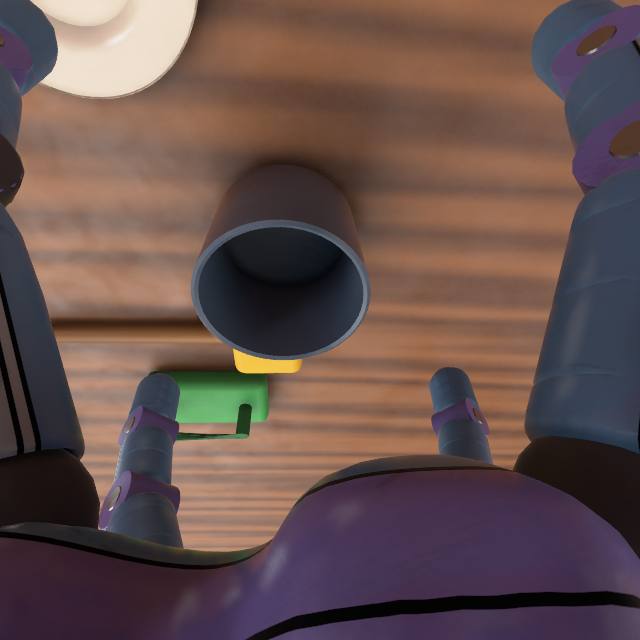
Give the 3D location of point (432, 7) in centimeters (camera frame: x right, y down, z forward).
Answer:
(5.7, -15.8, 20.7)

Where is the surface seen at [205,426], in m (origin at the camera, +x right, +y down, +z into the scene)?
(-0.124, 0.116, 0.444)

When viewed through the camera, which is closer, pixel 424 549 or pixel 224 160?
pixel 424 549

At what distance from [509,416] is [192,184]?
0.399 metres

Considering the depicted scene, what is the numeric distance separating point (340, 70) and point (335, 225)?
88 millimetres

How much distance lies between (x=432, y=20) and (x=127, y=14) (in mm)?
152

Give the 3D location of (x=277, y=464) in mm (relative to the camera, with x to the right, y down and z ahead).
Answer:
(-52, 178, 504)

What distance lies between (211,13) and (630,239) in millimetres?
226

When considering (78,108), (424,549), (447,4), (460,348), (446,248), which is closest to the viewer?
(424,549)

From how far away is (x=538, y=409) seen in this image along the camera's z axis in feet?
0.197

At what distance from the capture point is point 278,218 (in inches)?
7.81

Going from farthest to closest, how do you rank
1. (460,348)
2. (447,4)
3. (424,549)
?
(460,348) → (447,4) → (424,549)

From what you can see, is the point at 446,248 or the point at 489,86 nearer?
the point at 489,86

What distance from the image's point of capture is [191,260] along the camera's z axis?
0.302 m

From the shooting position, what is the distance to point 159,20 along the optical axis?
196 mm

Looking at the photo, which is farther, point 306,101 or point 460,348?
point 460,348

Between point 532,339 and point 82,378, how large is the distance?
418 mm

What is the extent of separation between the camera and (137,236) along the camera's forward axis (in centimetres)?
28.8

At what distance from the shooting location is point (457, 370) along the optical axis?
0.217 meters

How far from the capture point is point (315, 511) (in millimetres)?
34

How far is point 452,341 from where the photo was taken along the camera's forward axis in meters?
0.370

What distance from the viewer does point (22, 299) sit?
0.061 m

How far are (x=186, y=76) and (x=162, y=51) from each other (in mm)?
20
